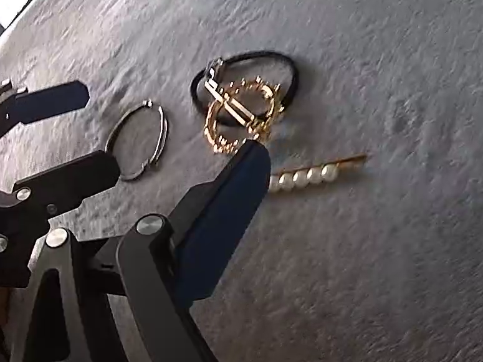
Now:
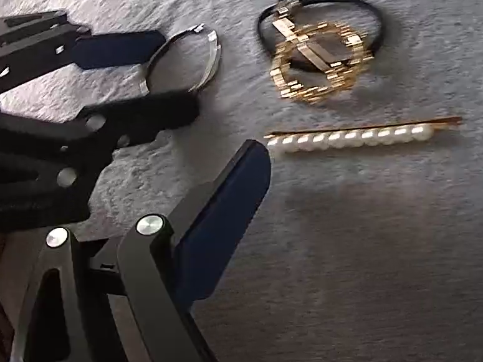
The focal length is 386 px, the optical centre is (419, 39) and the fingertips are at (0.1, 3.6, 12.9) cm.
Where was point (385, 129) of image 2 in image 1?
[298, 173]
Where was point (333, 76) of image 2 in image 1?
[250, 130]
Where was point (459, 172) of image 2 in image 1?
[364, 207]
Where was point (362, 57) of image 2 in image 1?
[275, 109]
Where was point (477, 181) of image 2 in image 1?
[381, 214]
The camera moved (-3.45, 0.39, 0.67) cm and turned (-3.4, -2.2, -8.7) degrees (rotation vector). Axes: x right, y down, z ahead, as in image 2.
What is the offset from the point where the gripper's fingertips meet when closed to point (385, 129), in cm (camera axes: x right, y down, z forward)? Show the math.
In image 1: (298, 173)
Lens distortion: too large to triangulate
Estimated depth ≈ 12.7 cm
Right of the camera = (x - centre x) * depth / focal length = (385 - 419) * 12.7 / 386 = -1.1 cm
Down from the camera = (y - centre y) * depth / focal length = (129 - 39) * 12.7 / 386 = 3.0 cm
Offset = (right, down, depth) - fingertips = (-1.1, 3.0, 12.7) - (0.1, 3.6, 12.9) = (-1.2, -0.6, -0.2) cm
If I closed now, would that point be between the fingertips? yes
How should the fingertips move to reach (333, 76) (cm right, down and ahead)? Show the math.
In image 1: (250, 130)
Lens distortion: too large to triangulate
Estimated depth ≈ 14.0 cm
Right of the camera = (x - centre x) * depth / focal length = (333 - 419) * 14.0 / 386 = -3.1 cm
Down from the camera = (y - centre y) * depth / focal length = (76 - 39) * 14.0 / 386 = 1.3 cm
Offset = (right, down, depth) - fingertips = (-3.1, 1.3, 14.0) - (0.1, 3.6, 12.9) = (-3.2, -2.3, 1.1) cm
If I closed now, would that point be between the fingertips? no
